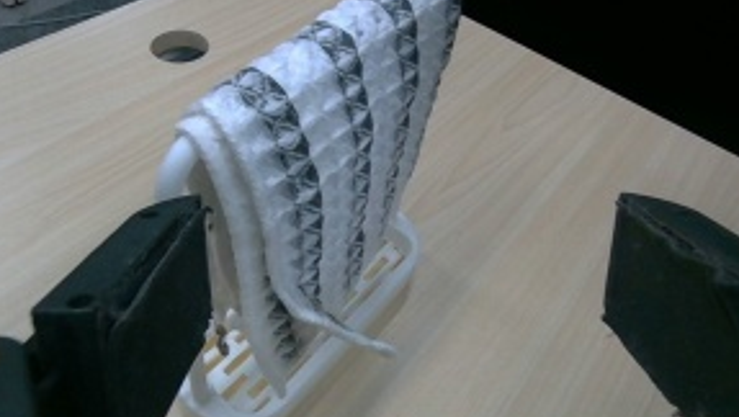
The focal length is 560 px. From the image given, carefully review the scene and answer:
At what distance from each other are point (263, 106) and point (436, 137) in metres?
0.306

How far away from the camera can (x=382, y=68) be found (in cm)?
19.6

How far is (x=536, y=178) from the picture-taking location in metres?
0.432

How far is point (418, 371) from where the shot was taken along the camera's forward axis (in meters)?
0.318

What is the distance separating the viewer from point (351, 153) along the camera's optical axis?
191mm

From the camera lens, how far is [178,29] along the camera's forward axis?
496 millimetres

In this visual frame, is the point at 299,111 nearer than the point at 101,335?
No

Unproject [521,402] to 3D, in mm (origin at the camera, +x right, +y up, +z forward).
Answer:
(84, -108, 314)

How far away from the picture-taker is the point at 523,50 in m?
0.546

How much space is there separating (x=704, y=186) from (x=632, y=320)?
1.409 ft

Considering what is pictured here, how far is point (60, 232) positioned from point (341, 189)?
23.5cm

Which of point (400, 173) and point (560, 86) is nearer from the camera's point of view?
point (400, 173)

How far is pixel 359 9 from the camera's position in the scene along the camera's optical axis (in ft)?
0.619

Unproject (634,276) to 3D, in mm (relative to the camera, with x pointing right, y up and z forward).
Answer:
(42, -11, 89)

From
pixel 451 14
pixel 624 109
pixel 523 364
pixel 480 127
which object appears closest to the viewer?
pixel 451 14

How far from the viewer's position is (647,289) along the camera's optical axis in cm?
8.5

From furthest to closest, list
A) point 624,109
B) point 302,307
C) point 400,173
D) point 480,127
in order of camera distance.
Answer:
1. point 624,109
2. point 480,127
3. point 400,173
4. point 302,307

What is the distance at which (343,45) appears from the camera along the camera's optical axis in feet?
0.583

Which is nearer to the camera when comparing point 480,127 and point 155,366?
point 155,366

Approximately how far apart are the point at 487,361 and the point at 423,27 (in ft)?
0.667

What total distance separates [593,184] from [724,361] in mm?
390

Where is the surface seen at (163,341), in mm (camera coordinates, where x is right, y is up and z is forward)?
(-28, -18, 76)

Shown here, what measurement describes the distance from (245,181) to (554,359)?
25.1 centimetres
